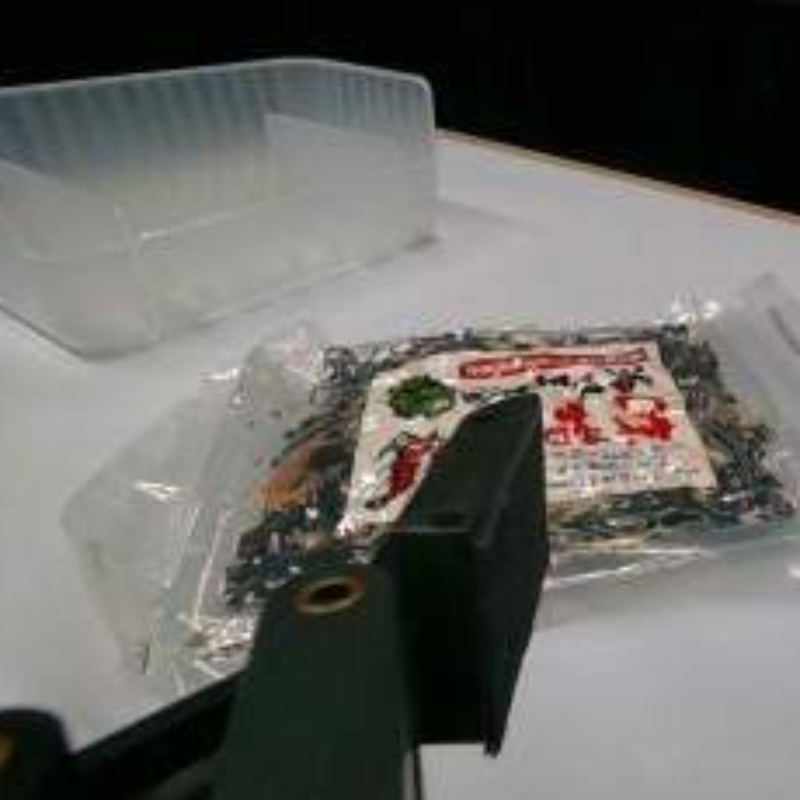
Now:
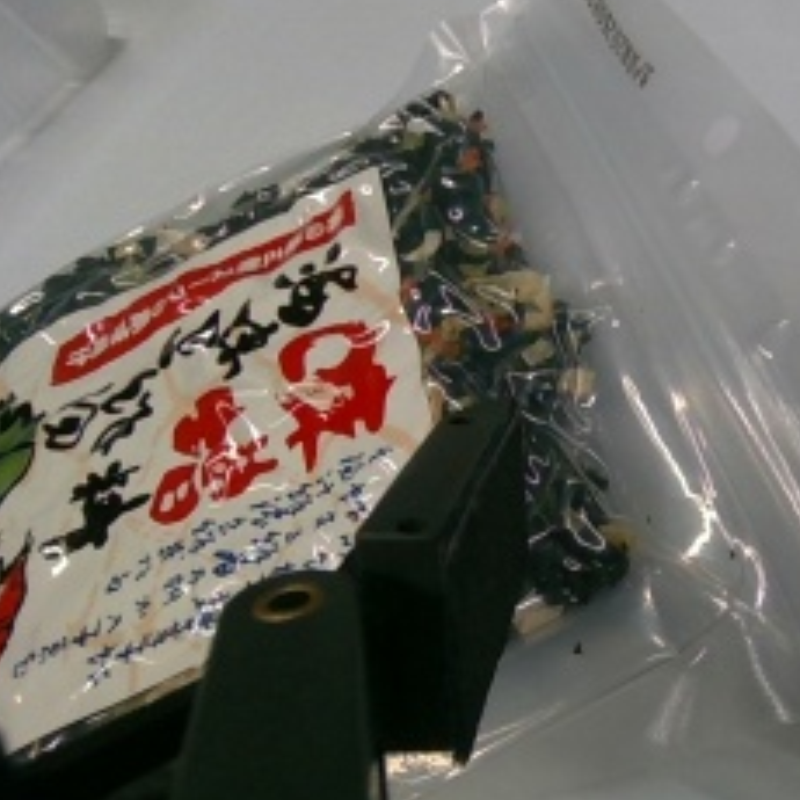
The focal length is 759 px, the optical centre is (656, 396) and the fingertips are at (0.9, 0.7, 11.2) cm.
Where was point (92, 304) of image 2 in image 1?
[476, 350]
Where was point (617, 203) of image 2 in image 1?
[782, 397]
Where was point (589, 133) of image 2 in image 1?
[765, 368]
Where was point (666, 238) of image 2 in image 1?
out of view
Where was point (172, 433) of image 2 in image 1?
[552, 412]
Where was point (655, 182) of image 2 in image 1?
out of view
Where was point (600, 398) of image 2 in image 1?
[779, 456]
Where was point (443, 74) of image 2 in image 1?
[676, 320]
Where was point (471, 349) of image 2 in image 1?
[716, 425]
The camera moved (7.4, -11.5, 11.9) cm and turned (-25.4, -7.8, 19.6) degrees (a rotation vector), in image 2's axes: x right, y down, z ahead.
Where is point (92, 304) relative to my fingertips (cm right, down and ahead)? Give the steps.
In image 1: (476, 350)
Lens distortion: small
With the camera's turn undone = (476, 350) rotated by (25.4, 7.8, -19.6) degrees = (501, 46)
Shift in x = 501 - 92 = 409 px
Pixels from centre = 501 - 656 = -155 px
Depth = (focal length * move right - pixels from centre * move ahead) / shift = (759 * 7.4 - (-155) * 11.9) / 409 = (5616.6 - (-1844.5)) / 409 = 7461.1 / 409 = 18.2 cm
Right of the camera: about -13.7 cm
Down from the camera: about -2.2 cm
Offset = (right, down, depth) - fingertips = (-13.7, -2.2, 18.2) - (0.9, 0.7, 11.2) = (-14.6, -2.9, 7.0) cm
Would closing now pinch that exact spot? no
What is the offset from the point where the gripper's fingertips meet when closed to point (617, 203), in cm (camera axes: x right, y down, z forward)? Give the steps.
In image 1: (782, 397)
Lens distortion: small
With the camera's turn undone = (782, 397) rotated by (25.4, 7.8, -19.6) degrees = (841, -35)
Shift in y = -35 - 203 = -238 px
Pixels from centre = -35 - 396 = -431 px
Depth = (focal length * move down - pixels from centre * move ahead) / shift = (759 * (-11.5) - (-431) * 11.9) / (-238) = (-8728.5 - (-5128.9)) / (-238) = -3599.6 / (-238) = 15.1 cm
Right of the camera = (x - centre x) * depth / focal length = (617 - 656) * 15.1 / 759 = -0.8 cm
Down from the camera = (y - centre y) * depth / focal length = (203 - 396) * 15.1 / 759 = -3.8 cm
Offset = (right, down, depth) - fingertips = (-0.8, -3.8, 15.1) - (0.9, 0.7, 11.2) = (-1.7, -4.5, 3.9) cm
Would closing now pinch that exact spot? no
